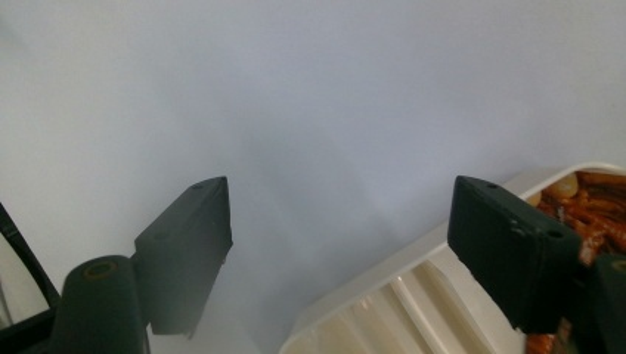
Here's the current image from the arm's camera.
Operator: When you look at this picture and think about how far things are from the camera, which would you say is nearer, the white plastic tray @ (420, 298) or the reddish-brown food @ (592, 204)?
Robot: The reddish-brown food, by the look of it.
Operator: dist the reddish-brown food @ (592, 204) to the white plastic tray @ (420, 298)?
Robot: About 11.8 cm, straight-line.
